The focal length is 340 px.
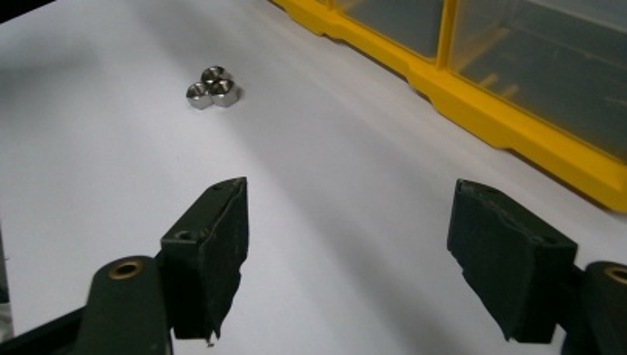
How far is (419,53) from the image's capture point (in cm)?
23.2

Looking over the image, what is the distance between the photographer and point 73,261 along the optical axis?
225 millimetres

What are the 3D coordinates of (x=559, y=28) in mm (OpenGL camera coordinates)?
(113, 69, -153)

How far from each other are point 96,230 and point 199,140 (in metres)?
0.096

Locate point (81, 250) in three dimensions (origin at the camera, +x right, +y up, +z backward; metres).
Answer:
(-0.157, -0.049, -0.229)

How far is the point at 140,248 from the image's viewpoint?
0.722ft

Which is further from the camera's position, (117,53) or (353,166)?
(117,53)

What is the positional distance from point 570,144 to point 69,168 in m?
0.354

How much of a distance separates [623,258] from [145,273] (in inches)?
8.09

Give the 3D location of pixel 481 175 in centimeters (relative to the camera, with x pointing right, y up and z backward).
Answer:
(10.1, 0.1, -20.0)

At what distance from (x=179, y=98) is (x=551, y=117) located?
282mm

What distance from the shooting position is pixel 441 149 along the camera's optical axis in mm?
216

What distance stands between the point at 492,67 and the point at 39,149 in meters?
0.366

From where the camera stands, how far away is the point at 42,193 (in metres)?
0.268

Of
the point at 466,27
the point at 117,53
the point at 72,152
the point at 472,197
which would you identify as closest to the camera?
the point at 472,197

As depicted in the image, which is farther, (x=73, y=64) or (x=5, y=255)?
(x=73, y=64)

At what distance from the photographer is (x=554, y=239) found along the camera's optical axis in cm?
6.7

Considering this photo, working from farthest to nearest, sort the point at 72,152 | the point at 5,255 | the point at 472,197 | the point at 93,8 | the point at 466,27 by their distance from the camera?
the point at 93,8 > the point at 72,152 > the point at 5,255 > the point at 466,27 > the point at 472,197

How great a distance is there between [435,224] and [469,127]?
73 millimetres

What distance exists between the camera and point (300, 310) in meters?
0.177

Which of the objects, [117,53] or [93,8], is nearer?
[117,53]

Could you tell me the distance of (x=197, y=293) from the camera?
2.66 inches

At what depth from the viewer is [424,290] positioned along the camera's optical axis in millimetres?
170
